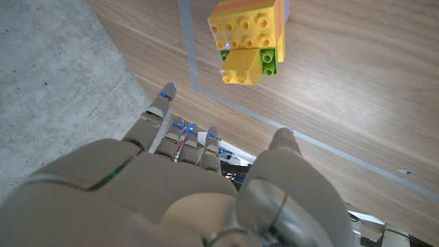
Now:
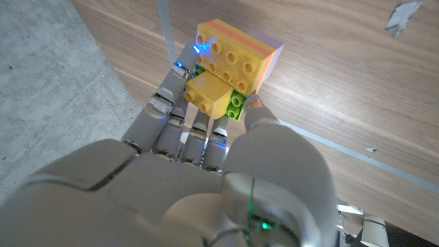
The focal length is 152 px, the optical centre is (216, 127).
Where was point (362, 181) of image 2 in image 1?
[388, 197]
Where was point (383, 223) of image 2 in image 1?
[407, 235]
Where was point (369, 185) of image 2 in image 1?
[396, 202]
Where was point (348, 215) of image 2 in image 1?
[367, 222]
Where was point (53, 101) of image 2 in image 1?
[81, 110]
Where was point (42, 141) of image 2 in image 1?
[73, 146]
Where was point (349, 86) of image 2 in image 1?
[387, 112]
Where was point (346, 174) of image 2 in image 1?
[371, 189]
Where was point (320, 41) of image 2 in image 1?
[359, 68]
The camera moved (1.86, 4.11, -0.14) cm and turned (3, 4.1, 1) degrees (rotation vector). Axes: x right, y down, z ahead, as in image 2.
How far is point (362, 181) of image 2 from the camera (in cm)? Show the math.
In image 1: (388, 197)
Lens distortion: small, but non-square pixels can throw off triangulation
Estimated depth ≈ 39.2 cm
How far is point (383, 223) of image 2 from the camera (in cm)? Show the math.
In image 1: (407, 235)
Lens distortion: small, but non-square pixels can throw off triangulation
Estimated depth ≈ 65.7 cm
